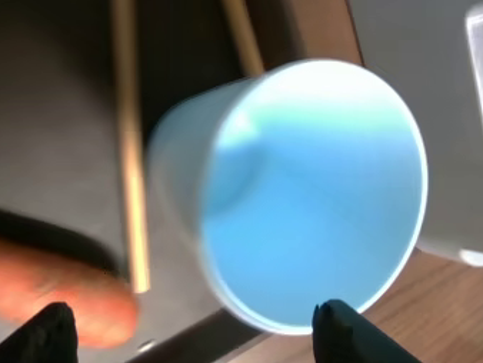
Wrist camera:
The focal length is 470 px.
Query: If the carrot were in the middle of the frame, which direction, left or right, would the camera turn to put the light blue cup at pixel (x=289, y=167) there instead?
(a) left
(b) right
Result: (b) right
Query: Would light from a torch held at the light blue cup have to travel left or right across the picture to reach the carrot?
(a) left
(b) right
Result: (a) left
